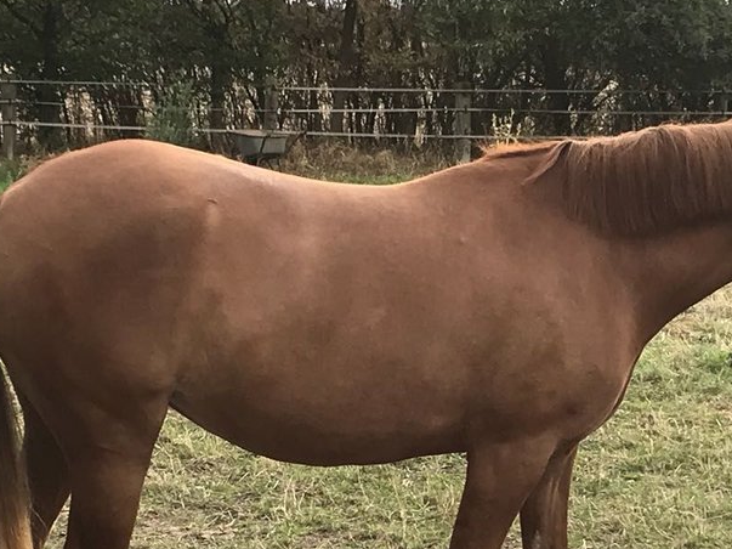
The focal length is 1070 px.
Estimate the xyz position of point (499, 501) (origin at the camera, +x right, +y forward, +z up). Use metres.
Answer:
(0.33, 2.61, -0.56)

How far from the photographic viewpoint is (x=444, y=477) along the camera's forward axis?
188 inches

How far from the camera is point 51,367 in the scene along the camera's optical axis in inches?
101

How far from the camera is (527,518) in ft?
9.81

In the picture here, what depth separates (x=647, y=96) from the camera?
1716cm

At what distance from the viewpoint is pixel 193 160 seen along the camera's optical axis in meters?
2.74

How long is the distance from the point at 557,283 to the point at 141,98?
47.1 ft

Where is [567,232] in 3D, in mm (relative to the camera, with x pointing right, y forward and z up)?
(523, 2766, 108)

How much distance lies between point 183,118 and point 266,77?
2416mm

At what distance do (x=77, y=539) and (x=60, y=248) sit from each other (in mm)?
703

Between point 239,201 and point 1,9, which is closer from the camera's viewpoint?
point 239,201

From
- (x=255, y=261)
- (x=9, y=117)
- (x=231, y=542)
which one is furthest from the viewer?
(x=9, y=117)

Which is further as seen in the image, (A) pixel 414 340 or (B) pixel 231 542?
(B) pixel 231 542

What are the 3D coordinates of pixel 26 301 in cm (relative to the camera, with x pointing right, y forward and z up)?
(-79, 257, -7)

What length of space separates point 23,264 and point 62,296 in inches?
4.9

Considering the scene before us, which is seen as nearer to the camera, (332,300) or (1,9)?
(332,300)

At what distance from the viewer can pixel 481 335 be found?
8.60 ft

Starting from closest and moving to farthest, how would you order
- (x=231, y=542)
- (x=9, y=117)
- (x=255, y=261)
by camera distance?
(x=255, y=261) < (x=231, y=542) < (x=9, y=117)

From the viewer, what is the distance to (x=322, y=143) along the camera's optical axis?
15957mm

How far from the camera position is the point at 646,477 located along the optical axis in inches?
186

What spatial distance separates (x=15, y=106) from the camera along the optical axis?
15.7 m

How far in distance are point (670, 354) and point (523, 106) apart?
35.7 ft

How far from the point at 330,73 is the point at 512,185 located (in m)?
14.4
